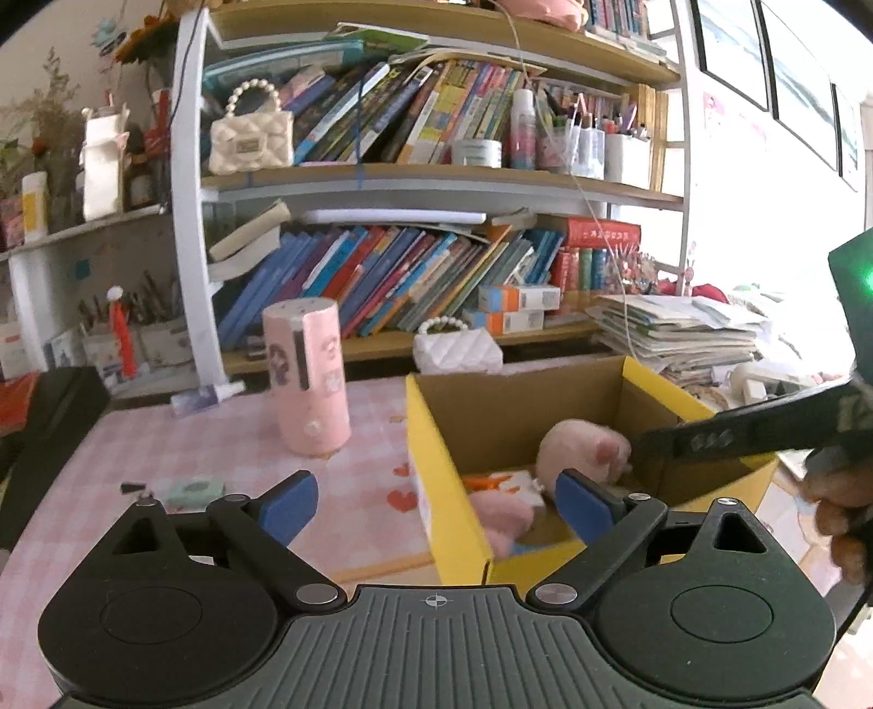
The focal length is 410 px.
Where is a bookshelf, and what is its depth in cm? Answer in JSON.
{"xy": [436, 186], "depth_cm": 66.7}
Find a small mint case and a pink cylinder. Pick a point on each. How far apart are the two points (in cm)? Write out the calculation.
Small mint case: at (193, 488), depth: about 33.8 cm
Pink cylinder: at (308, 376), depth: about 39.4 cm
Offset in the image plane: about 15.6 cm
Depth offset = 39.4 - 33.8 = 5.6 cm
Total distance = sqrt(offset in the image plane^2 + depth offset^2) = sqrt(15.6^2 + 5.6^2) = 16.6 cm
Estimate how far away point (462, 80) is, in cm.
56.6
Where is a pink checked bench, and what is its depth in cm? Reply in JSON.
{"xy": [217, 437], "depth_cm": 45.9}
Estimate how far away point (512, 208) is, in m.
0.805
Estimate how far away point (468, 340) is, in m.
0.624
